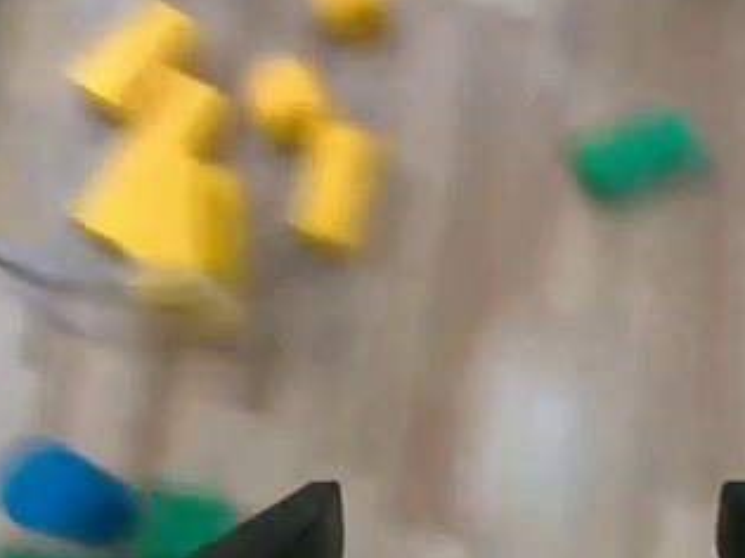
> Which is safer from a crop that removes the top part of the photo, the blue block located at (62, 497) or the yellow cube located at (287, 95)?
the blue block
> With left and right reversed by mistake, which of the yellow cube located at (287, 95) or the blue block located at (62, 497) would be picked as 'the one on the right'?
the blue block
> A guess about which side of the yellow block located at (150, 41) the yellow cube located at (287, 95) is on turned out correct. Which side was guessed, right or left?
right
